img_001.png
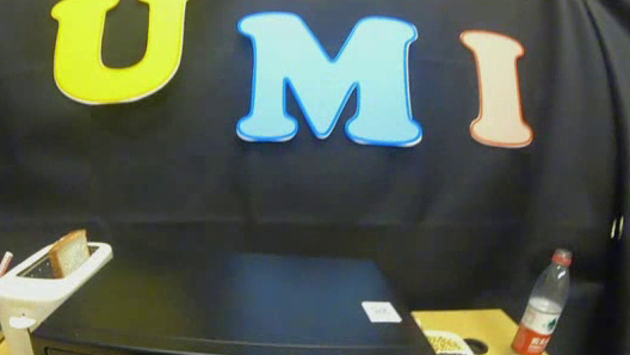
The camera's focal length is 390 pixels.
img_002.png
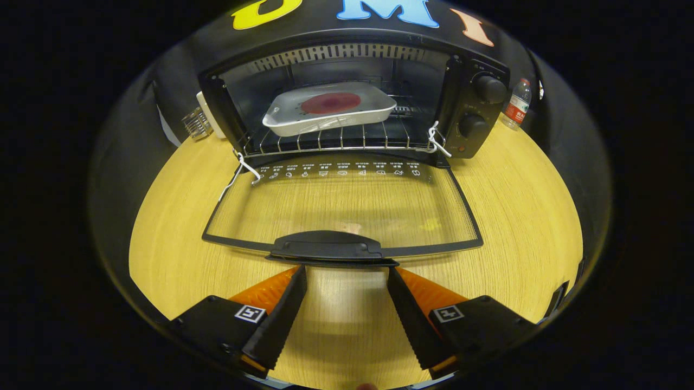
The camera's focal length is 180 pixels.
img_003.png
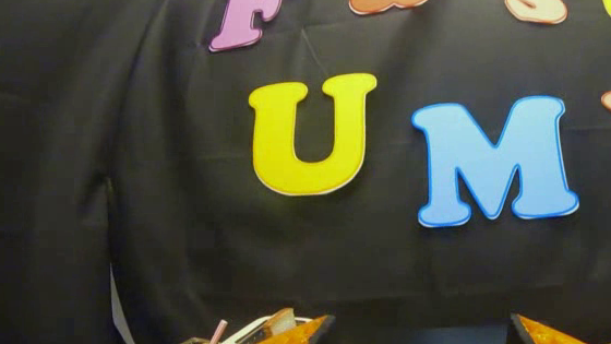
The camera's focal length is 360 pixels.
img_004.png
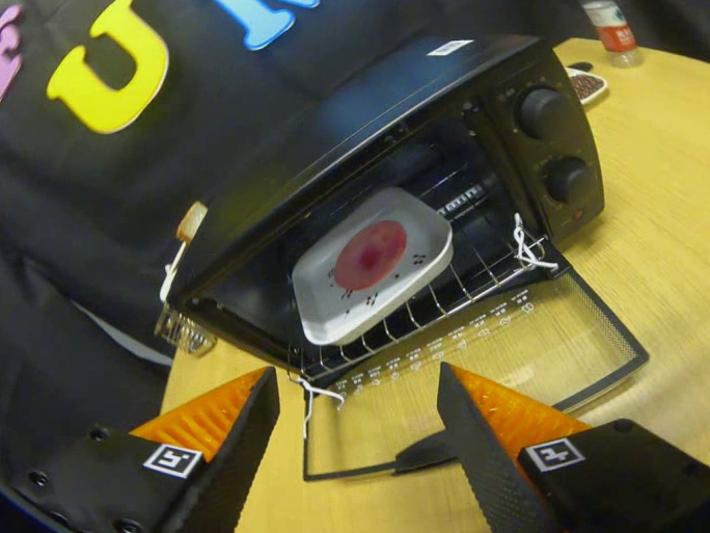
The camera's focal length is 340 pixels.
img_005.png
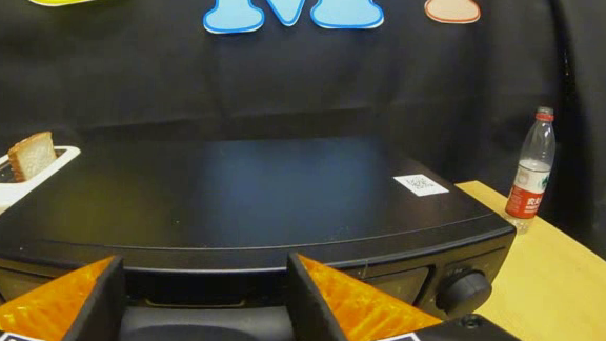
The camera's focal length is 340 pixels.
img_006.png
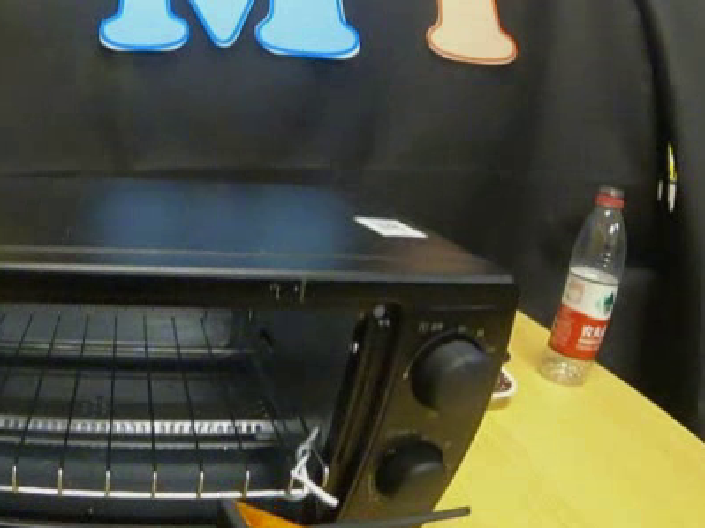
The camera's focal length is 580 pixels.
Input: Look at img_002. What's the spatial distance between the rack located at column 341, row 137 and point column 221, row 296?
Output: 250 mm.
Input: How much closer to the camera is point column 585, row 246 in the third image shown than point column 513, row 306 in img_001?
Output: 285 mm.
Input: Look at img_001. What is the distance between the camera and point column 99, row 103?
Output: 737 mm.
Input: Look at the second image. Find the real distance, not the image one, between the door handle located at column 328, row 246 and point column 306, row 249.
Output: 16 mm.
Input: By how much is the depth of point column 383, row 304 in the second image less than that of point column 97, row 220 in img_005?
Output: 43 mm.
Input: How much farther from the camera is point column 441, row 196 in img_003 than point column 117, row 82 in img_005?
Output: 173 mm.
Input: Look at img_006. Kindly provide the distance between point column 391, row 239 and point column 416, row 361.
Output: 80 mm.
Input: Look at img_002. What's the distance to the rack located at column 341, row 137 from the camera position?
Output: 181 mm.
